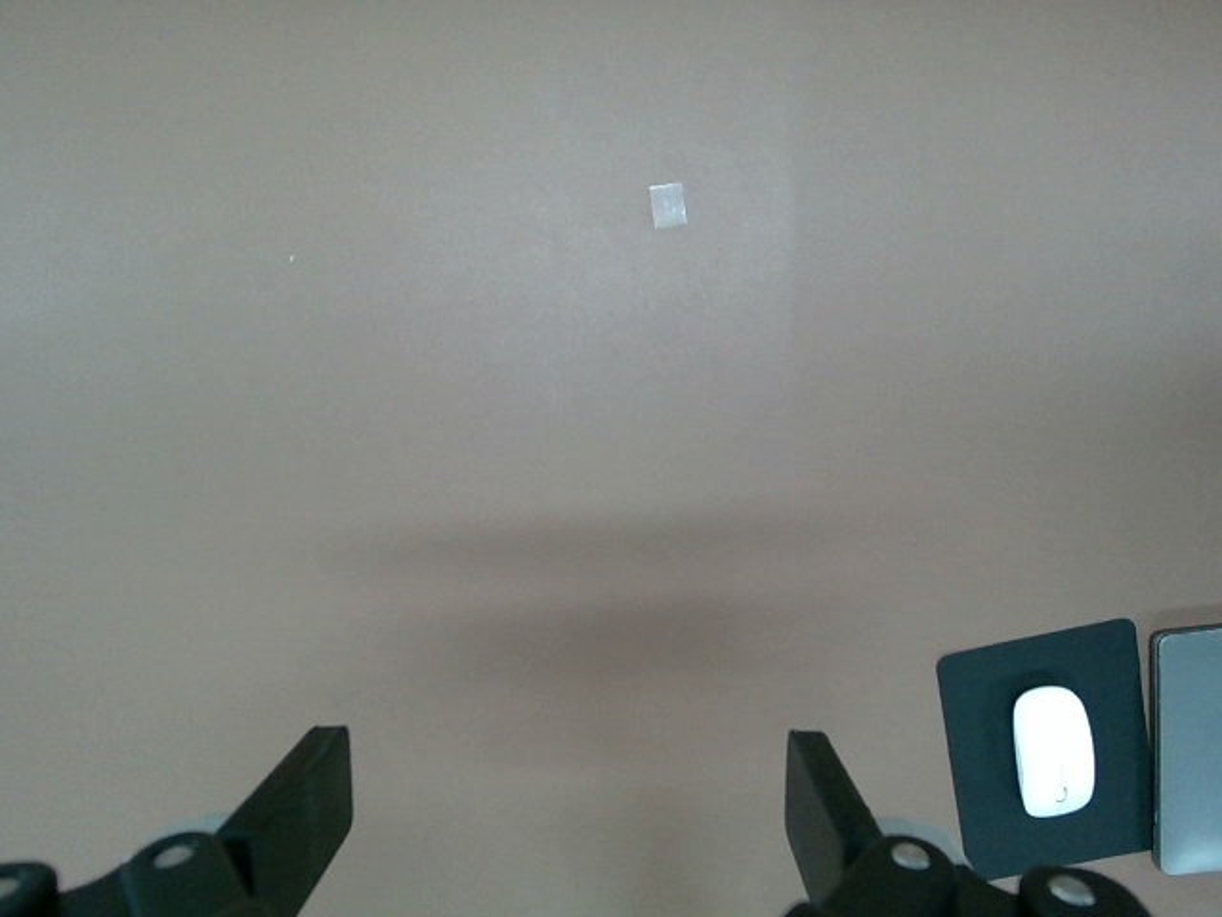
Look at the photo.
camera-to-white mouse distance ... 576 millimetres
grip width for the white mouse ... 60 millimetres
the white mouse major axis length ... 107 millimetres
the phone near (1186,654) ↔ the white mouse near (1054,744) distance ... 127 millimetres
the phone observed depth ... 580 millimetres
